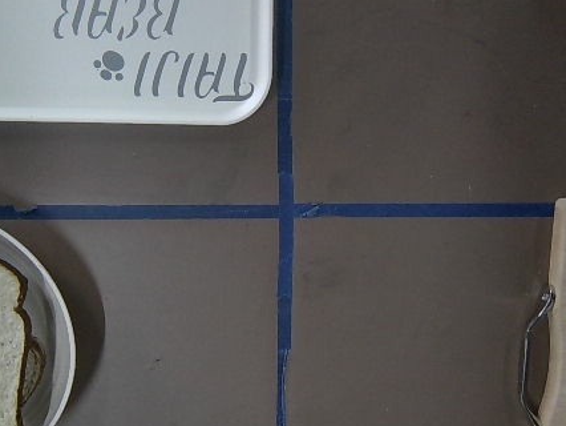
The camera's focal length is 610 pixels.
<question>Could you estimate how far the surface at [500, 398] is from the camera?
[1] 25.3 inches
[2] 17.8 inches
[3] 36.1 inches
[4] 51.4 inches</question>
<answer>[2] 17.8 inches</answer>
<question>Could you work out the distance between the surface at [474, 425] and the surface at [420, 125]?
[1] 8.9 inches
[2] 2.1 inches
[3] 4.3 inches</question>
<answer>[1] 8.9 inches</answer>
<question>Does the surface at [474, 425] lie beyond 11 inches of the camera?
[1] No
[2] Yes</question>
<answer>[2] Yes</answer>
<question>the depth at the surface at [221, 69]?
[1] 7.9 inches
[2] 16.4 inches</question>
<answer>[2] 16.4 inches</answer>
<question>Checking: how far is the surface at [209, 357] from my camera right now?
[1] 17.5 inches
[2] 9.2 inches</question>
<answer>[1] 17.5 inches</answer>
